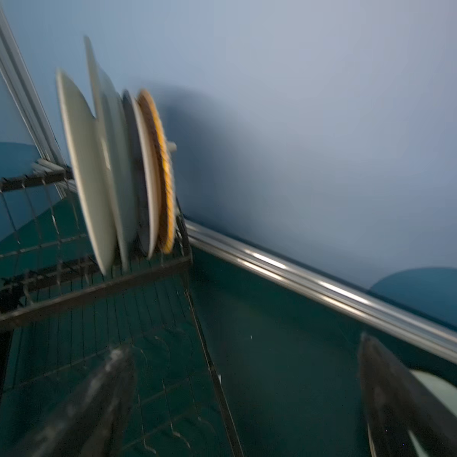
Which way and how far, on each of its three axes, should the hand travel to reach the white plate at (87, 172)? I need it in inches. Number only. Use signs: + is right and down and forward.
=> -4.5, -0.9, +4.9
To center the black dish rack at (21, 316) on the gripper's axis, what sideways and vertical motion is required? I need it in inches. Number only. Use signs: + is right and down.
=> -7.4, +3.6
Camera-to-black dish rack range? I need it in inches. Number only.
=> 8.8
